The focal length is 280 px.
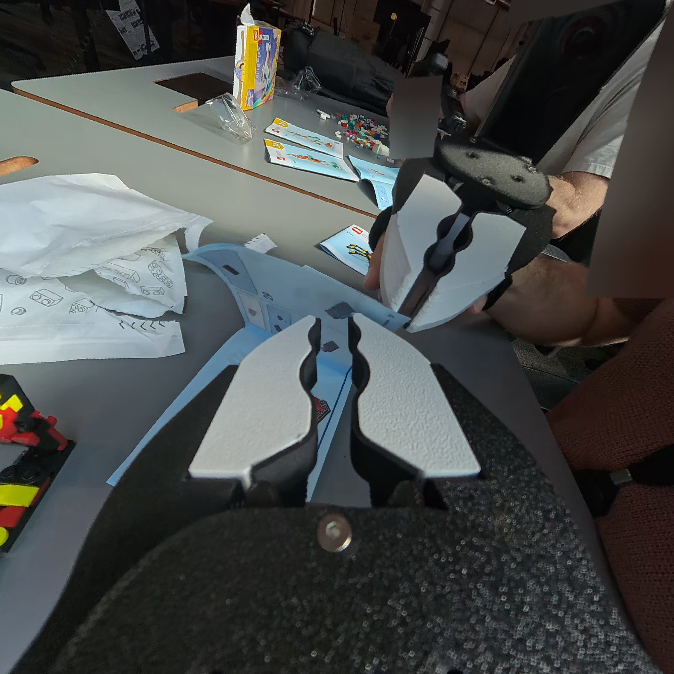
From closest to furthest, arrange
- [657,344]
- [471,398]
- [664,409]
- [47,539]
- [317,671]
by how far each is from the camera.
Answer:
[317,671] < [471,398] < [47,539] < [664,409] < [657,344]

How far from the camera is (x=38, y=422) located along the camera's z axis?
0.128 metres

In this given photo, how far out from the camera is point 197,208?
34.4 cm

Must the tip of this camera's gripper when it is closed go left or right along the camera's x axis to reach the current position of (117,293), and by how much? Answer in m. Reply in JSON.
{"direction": "left", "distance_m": 0.171}

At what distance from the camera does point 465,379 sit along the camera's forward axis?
28.5 cm

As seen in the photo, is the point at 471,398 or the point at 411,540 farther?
the point at 471,398

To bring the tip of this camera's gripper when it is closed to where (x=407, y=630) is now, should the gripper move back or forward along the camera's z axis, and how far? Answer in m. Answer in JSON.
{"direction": "back", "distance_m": 0.104}

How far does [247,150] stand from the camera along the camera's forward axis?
1.663ft

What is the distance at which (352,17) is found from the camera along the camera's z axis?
465.0 cm

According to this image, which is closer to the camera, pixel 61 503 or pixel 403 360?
pixel 403 360

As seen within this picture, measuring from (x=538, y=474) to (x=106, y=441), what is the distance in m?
0.205

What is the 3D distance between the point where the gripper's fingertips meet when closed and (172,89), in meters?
0.779

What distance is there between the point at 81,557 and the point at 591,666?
0.079 meters

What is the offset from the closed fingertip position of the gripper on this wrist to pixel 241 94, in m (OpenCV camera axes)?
(-0.209, -0.521, 0.476)

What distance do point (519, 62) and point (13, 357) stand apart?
33.1cm

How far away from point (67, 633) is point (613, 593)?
297 millimetres

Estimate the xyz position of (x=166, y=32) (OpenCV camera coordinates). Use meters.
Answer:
(-1.766, -3.149, 2.924)

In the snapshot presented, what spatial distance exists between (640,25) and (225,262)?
20.3 cm

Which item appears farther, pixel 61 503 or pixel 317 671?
pixel 61 503

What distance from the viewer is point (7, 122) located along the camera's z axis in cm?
34.5

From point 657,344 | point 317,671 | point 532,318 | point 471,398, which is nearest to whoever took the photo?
point 317,671

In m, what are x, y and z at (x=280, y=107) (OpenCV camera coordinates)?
(-0.154, -0.626, 0.773)

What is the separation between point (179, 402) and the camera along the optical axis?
0.584 feet

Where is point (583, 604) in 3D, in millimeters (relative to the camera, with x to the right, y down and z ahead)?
(39, 42, 45)

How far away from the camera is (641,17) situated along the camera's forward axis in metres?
0.110

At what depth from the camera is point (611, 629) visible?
4.2cm

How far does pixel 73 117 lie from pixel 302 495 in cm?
58.9
